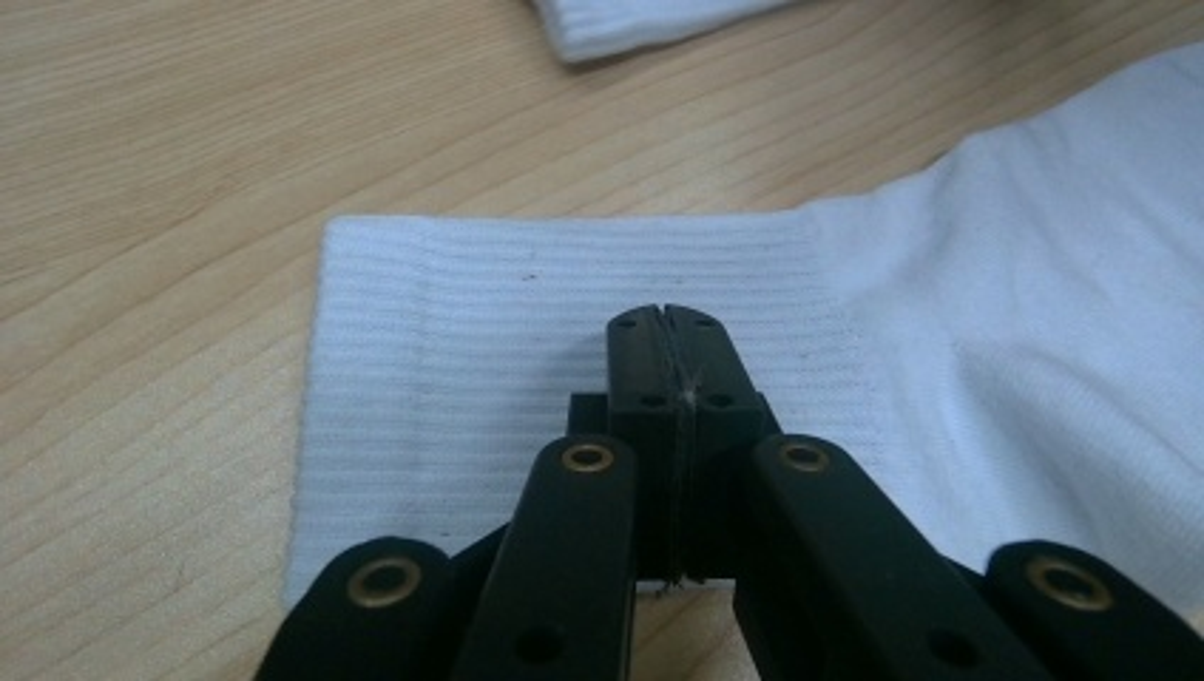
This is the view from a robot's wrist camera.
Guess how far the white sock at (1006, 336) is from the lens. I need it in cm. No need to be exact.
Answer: 12 cm.
